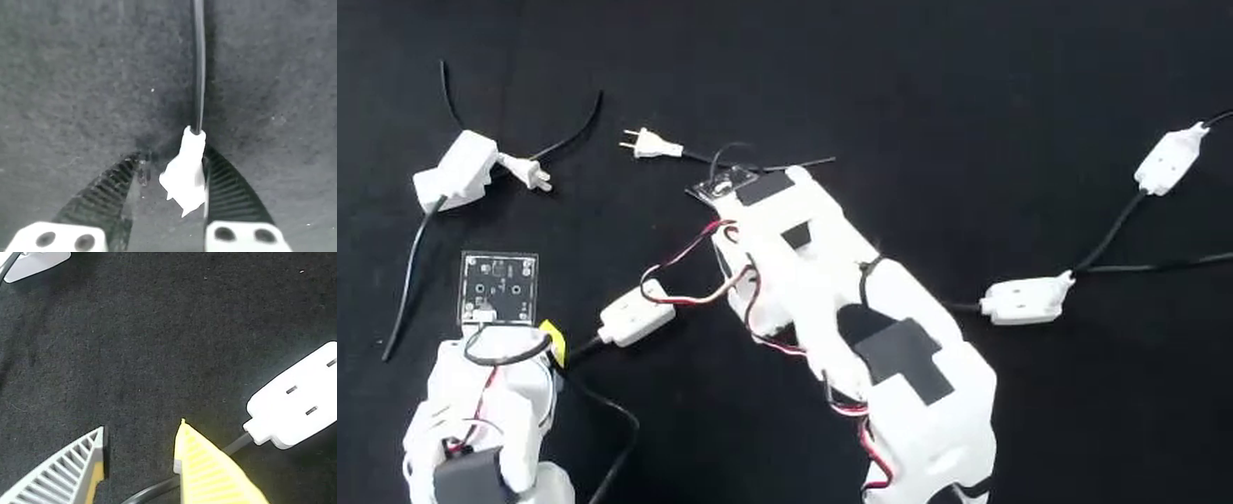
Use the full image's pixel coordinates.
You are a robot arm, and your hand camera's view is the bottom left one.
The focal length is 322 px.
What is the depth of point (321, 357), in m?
0.13
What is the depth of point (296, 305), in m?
0.16
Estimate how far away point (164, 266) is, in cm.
18.0
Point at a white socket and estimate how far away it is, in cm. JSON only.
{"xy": [308, 401], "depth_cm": 13.1}
